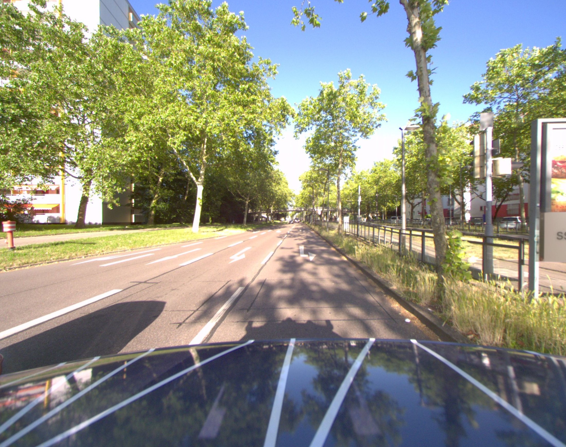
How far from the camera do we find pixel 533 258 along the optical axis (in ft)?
10.1

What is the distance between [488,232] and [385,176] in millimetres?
39535

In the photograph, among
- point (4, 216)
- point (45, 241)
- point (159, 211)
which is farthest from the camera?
point (159, 211)

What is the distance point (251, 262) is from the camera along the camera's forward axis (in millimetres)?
9463

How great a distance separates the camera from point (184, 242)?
17.9 metres

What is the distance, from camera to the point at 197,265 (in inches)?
370

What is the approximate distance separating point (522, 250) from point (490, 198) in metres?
2.52

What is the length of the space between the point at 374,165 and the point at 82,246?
41.0 m

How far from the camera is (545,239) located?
3026 mm

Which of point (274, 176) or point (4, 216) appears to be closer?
point (4, 216)

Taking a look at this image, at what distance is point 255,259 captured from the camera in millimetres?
10044

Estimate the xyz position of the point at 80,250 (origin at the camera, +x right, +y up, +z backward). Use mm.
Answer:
(-9781, -1322, -11777)

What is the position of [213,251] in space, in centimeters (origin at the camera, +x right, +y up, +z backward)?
(-382, -156, -1309)

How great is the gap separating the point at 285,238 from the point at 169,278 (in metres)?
13.7

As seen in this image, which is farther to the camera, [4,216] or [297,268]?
[4,216]

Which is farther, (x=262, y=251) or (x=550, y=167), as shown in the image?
(x=262, y=251)

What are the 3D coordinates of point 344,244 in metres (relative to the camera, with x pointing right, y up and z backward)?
(2.73, -0.95, -10.29)

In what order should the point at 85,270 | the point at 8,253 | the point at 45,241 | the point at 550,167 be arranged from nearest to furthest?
the point at 550,167
the point at 85,270
the point at 8,253
the point at 45,241

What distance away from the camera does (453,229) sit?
21.0 m

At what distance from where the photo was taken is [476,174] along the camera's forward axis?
5532mm

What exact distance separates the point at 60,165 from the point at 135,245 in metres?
9.09

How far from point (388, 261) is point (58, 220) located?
45480mm

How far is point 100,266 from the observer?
9699 millimetres
